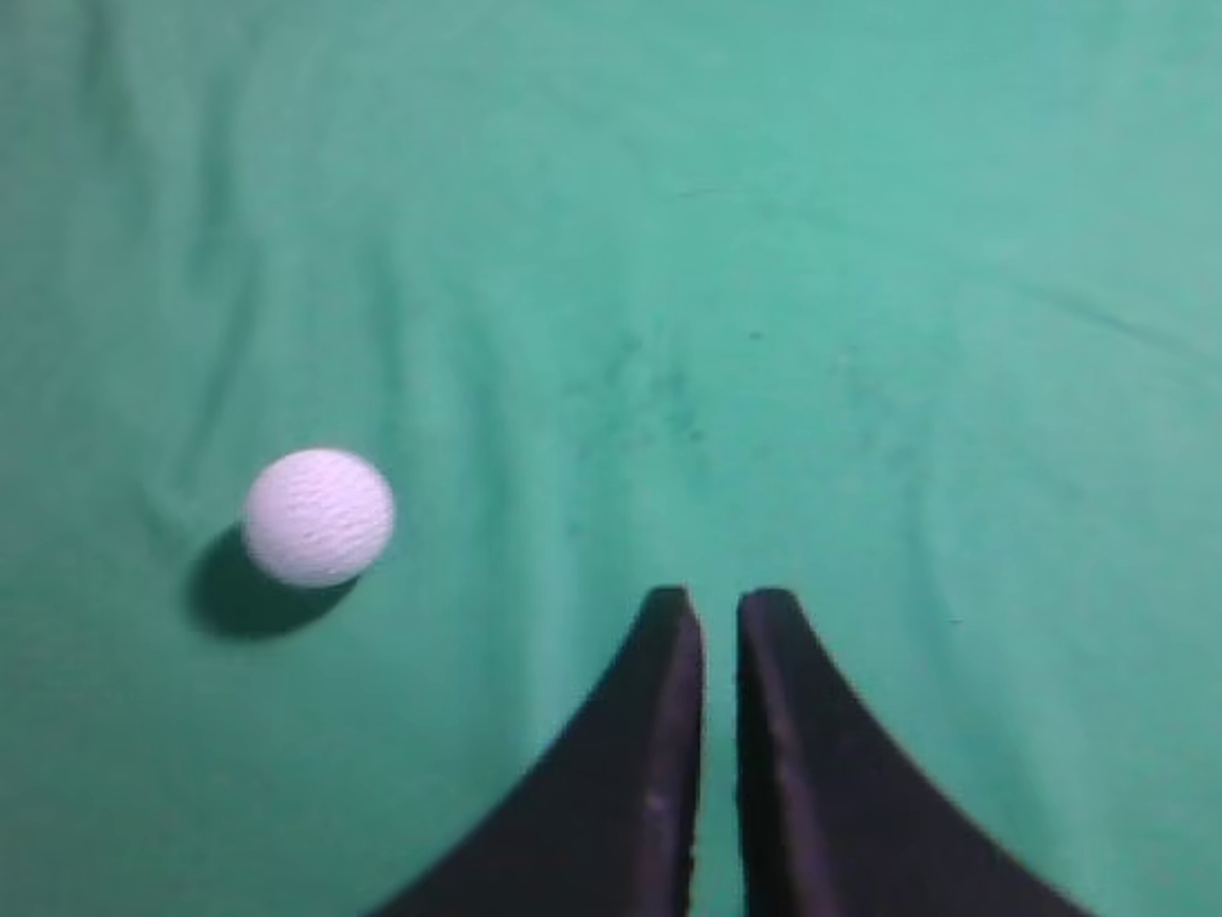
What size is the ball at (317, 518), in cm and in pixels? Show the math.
Real size ≈ 3.8 cm
Edges: (317, 449), (317, 587)
Apparent size = 587 - 449 = 138 px
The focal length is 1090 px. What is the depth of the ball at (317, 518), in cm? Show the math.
Distance from the camera = focal length · real size / apparent size = 1090 · 3.8 / 138 = 30.0 cm
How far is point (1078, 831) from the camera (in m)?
0.303
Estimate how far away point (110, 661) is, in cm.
31.8
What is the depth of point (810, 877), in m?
0.067
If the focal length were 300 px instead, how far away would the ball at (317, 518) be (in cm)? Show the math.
Distance from the camera = focal length · real size / apparent size = 300 · 3.8 / 138 = 8.3 cm
